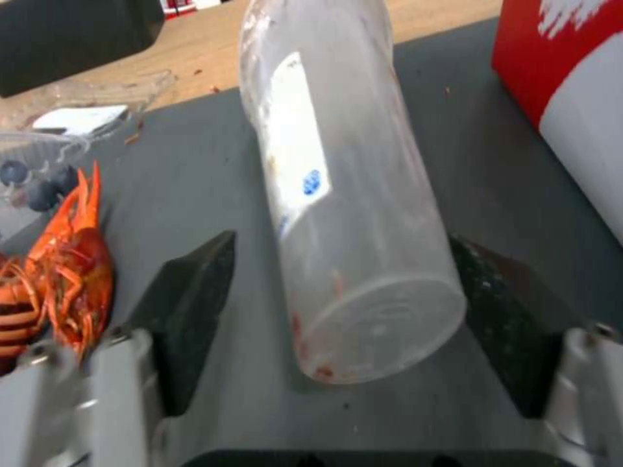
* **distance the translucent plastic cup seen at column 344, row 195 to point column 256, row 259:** 9.4 cm
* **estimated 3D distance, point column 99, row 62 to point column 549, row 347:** 55.2 cm
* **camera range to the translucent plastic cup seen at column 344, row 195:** 10.5 cm
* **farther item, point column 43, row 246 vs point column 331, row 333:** point column 43, row 246
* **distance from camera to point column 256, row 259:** 18.6 cm
